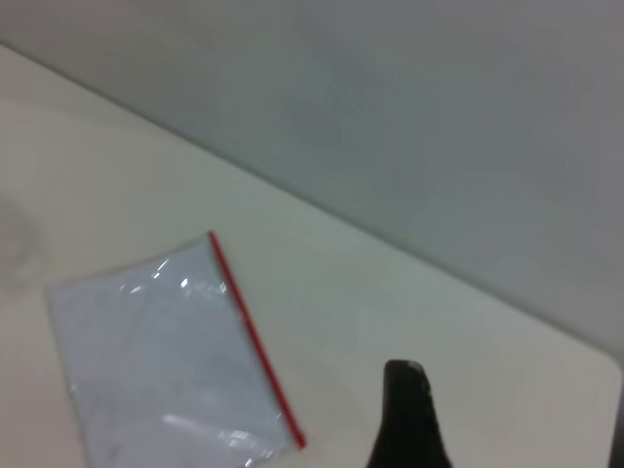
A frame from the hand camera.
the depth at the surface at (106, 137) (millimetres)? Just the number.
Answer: 952
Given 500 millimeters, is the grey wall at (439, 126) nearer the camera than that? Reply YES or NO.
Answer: NO
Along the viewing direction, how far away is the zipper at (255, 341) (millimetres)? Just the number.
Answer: 776
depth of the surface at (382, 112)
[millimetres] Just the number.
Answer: 721
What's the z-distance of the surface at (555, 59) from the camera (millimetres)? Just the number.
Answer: 566
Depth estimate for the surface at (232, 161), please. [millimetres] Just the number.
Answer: 951
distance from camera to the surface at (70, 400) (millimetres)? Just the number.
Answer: 696
